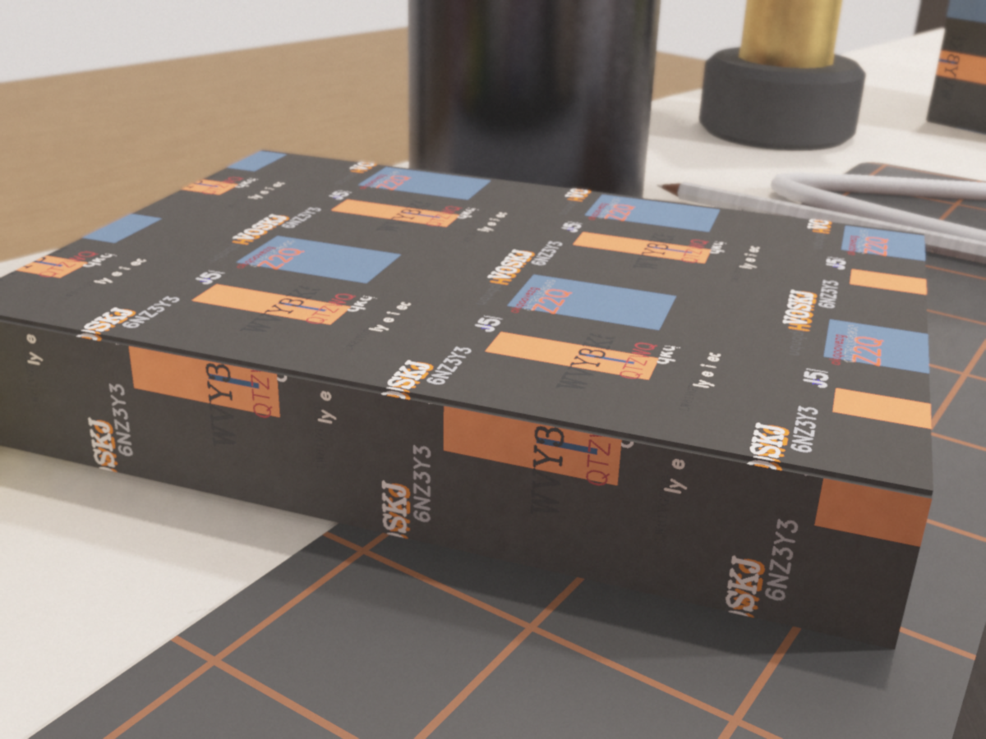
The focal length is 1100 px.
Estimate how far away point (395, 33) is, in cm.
579.0
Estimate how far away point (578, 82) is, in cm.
34.8
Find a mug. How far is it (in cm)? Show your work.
Location: (533, 90)
Endpoints: (408, 98), (651, 98)
Span in pixels = 651 - 408 = 243 px
Physical span ~ 8.3 cm
Depth = focal length * physical span / span in pixels = 1100 * 8.3 / 243 = 37.6 cm
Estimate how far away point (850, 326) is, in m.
0.240
